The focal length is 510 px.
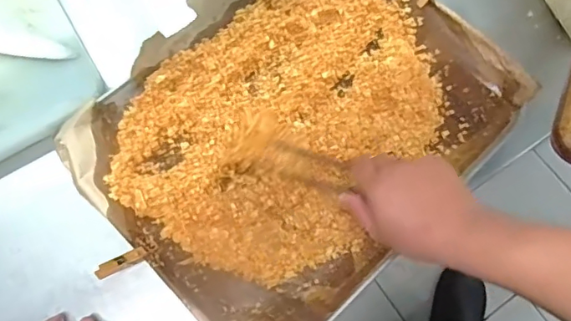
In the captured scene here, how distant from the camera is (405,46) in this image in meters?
0.65

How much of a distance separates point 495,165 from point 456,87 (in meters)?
0.11

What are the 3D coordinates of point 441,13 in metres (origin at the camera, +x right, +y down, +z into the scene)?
(0.204, -0.191, 0.651)

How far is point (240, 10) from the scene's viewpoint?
2.188 ft

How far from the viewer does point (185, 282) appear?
0.56 meters

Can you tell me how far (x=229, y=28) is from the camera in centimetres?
65.7

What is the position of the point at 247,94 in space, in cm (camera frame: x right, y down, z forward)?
(-4.6, -8.2, 63.3)

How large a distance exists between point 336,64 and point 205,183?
0.22 m

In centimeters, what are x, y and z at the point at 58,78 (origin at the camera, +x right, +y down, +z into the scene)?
(-28.4, -10.4, 64.3)

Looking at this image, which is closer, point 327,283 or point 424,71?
point 327,283

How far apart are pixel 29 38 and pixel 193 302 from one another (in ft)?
1.27

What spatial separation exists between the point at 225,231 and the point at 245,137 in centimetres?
10.8

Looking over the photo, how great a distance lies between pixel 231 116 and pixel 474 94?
0.998 ft

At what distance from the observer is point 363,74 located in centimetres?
63.9

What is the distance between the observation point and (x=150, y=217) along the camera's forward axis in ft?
1.91

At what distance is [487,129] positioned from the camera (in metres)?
0.62

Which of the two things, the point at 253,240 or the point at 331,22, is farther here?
the point at 331,22

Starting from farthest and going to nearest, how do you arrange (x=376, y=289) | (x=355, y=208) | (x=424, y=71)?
(x=376, y=289)
(x=424, y=71)
(x=355, y=208)

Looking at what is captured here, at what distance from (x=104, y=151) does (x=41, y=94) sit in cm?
12.5

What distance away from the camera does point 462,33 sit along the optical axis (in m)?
0.64

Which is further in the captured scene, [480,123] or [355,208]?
[480,123]

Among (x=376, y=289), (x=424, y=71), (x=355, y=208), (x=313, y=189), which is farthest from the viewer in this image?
(x=376, y=289)

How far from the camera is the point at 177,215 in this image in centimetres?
57.3
